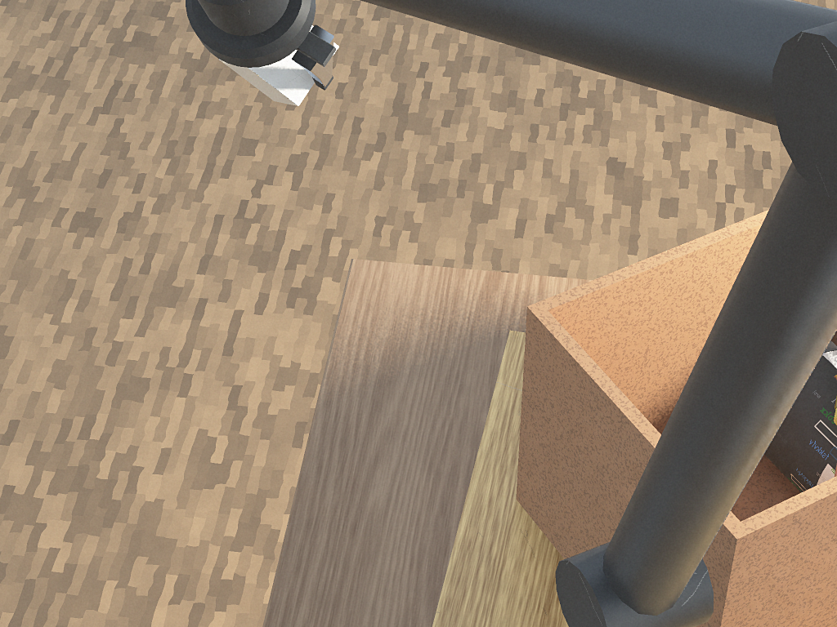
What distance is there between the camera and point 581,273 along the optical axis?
2311 millimetres

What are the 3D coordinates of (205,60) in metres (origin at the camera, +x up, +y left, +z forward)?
(0.372, 0.313, 2.650)

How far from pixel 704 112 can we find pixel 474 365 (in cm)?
139.9

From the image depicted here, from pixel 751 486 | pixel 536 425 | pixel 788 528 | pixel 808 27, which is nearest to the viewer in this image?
pixel 808 27

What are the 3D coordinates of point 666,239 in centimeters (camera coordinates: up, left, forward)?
(9.7, -32.5, 235.8)

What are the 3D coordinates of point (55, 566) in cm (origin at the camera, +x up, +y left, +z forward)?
(-27.6, 39.6, 196.3)

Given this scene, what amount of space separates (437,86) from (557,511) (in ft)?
5.13

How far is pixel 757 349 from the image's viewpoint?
2.149 ft

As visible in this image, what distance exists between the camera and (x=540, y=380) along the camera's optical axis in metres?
1.06

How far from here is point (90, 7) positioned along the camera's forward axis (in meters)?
2.75

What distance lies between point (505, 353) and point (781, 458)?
0.22 metres

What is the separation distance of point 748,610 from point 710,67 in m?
0.45

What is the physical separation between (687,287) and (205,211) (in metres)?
1.38

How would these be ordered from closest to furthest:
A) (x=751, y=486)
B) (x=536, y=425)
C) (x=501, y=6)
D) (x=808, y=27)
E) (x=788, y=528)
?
(x=808, y=27)
(x=501, y=6)
(x=788, y=528)
(x=536, y=425)
(x=751, y=486)

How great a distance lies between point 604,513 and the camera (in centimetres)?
104.7

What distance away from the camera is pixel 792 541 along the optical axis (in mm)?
948

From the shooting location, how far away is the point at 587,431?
1029mm

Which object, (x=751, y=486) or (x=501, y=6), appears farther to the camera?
(x=751, y=486)

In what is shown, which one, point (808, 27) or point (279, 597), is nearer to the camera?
point (808, 27)

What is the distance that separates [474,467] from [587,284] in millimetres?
181

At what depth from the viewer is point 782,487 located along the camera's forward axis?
1.16 m

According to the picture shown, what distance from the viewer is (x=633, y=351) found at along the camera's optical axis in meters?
1.11
